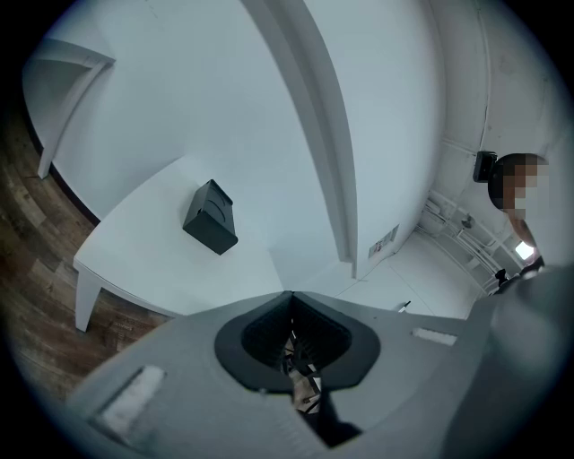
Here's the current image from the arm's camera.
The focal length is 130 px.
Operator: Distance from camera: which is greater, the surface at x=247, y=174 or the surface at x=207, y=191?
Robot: the surface at x=247, y=174
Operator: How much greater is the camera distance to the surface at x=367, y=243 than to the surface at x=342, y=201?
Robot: 264 millimeters
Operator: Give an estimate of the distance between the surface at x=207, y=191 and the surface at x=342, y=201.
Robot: 859 millimeters
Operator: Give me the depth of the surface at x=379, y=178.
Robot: 746 millimeters
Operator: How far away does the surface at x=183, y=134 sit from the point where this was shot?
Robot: 405 millimeters
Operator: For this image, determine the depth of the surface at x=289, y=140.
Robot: 573 millimeters
